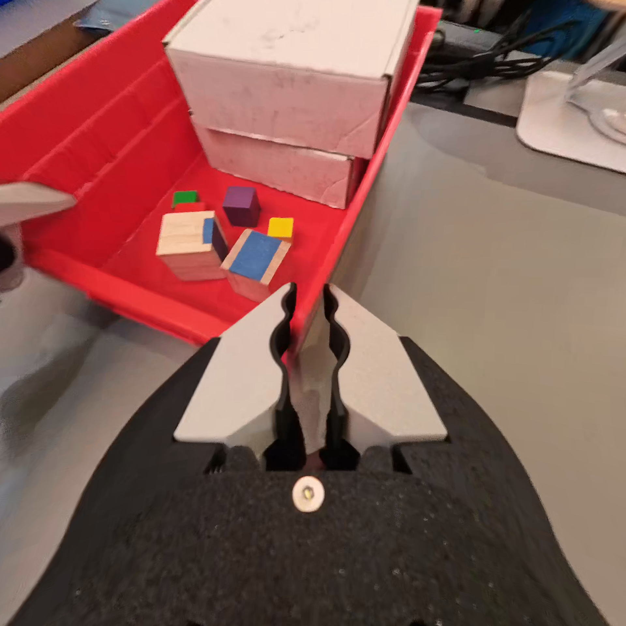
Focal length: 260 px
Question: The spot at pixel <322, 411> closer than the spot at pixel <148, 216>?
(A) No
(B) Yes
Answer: (B) Yes

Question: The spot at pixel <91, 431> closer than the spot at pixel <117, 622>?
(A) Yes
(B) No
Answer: (B) No

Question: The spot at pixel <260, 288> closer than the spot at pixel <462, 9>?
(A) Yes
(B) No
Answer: (A) Yes

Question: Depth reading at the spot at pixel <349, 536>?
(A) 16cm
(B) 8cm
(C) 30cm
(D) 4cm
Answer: (D) 4cm

